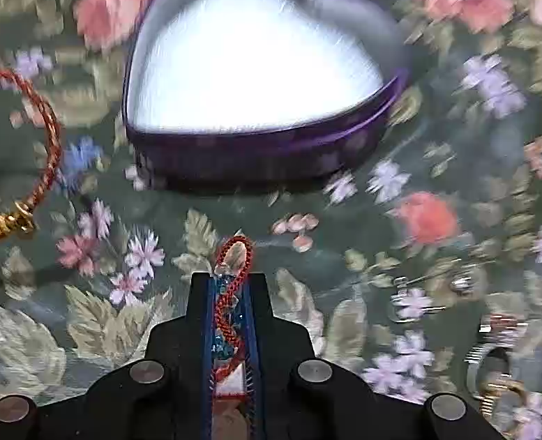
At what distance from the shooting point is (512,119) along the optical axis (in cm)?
15.0

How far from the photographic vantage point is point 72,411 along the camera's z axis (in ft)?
0.23

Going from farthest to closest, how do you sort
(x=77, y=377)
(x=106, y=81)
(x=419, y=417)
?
(x=106, y=81) → (x=77, y=377) → (x=419, y=417)

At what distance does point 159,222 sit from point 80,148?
0.05m

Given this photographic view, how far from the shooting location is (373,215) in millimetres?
155

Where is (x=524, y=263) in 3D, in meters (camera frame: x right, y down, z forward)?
(0.100, 0.019, 0.147)

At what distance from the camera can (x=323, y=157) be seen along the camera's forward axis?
14.1 cm

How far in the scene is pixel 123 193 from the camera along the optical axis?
151mm

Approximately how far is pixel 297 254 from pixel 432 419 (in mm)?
81

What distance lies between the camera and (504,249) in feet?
0.48

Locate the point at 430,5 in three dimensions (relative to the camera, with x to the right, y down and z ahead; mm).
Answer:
(74, -93, 167)

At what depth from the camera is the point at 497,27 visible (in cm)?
16.3

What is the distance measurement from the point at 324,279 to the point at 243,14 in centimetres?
10.5

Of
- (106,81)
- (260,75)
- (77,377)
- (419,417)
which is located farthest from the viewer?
(106,81)

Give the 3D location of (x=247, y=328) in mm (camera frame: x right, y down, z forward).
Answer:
(-5, 25, 96)

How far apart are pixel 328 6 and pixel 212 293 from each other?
11.7 centimetres

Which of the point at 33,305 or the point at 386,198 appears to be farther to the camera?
the point at 386,198

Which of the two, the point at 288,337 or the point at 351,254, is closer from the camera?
the point at 288,337

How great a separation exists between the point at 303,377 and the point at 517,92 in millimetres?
145

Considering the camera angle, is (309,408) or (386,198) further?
(386,198)

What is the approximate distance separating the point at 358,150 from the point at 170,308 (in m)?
0.08

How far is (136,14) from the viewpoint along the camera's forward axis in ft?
0.59

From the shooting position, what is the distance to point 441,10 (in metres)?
0.17
